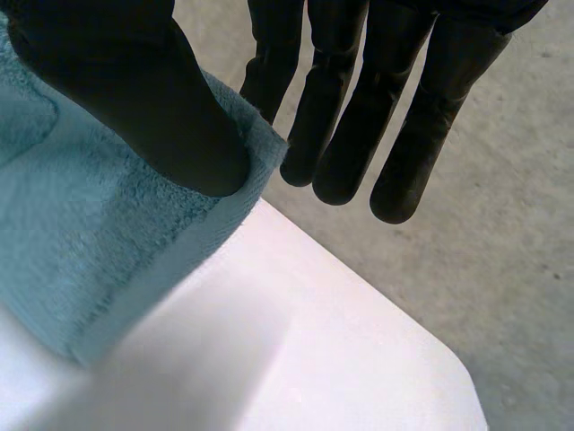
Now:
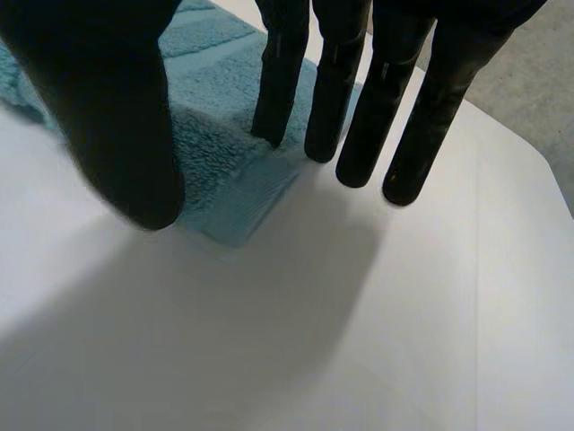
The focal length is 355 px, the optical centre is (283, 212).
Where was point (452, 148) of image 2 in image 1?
[401, 407]
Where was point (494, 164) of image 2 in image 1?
[434, 411]
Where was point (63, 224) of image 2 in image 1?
out of view
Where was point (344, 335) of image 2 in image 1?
out of view
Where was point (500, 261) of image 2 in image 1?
out of view
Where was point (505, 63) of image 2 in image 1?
[431, 286]
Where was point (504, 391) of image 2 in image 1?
out of view
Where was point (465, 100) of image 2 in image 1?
[401, 309]
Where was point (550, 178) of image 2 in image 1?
[475, 401]
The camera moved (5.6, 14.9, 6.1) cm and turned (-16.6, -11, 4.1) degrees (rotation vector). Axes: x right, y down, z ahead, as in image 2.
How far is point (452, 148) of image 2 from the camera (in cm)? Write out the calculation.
Same point in image 1: (401, 407)
Lens distortion: small
With the camera's turn undone = (401, 407) rotated by (16.6, 11, -4.1) degrees = (476, 288)
Disparity in y = 288 - 148 = 140 px
Pixels from centre = 288 - 212 = 76 px
Depth = (focal length * move down - pixels from centre * move ahead) / disparity = (355 * 14.9 - 76 * 6.1) / 140 = (5289.5 - 463.6) / 140 = 4825.9 / 140 = 34.5 cm
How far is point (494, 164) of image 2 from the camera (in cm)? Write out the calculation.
Same point in image 1: (434, 411)
Lens distortion: small
With the camera's turn undone = (434, 411) rotated by (16.6, 11, -4.1) degrees = (511, 292)
Disparity in y = 292 - 164 = 128 px
Pixels from centre = 292 - 212 = 80 px
Depth = (focal length * move down - pixels from centre * move ahead) / disparity = (355 * 14.9 - 80 * 6.1) / 128 = (5289.5 - 488) / 128 = 4801.5 / 128 = 37.5 cm
